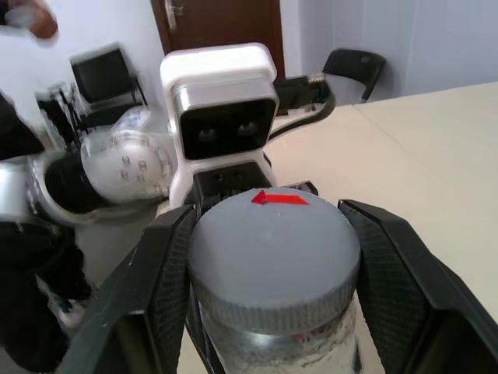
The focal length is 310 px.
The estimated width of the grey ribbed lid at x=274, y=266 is 4cm.
